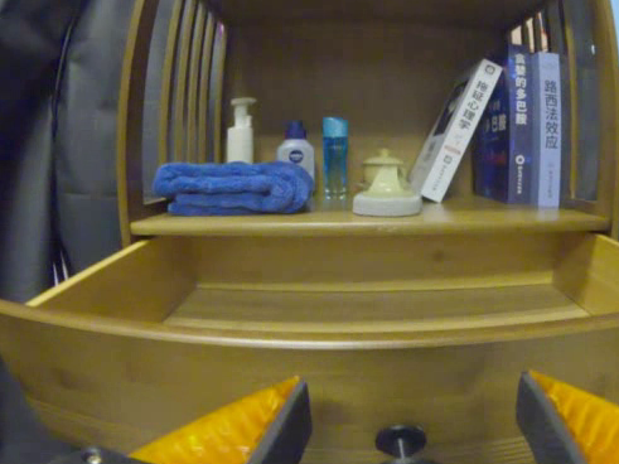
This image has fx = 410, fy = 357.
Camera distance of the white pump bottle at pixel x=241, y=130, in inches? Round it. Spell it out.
twenty-six inches
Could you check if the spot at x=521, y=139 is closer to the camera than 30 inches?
yes
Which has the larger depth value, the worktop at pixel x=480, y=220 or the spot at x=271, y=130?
the spot at x=271, y=130
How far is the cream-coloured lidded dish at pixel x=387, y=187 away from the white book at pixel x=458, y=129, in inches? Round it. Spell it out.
eight inches
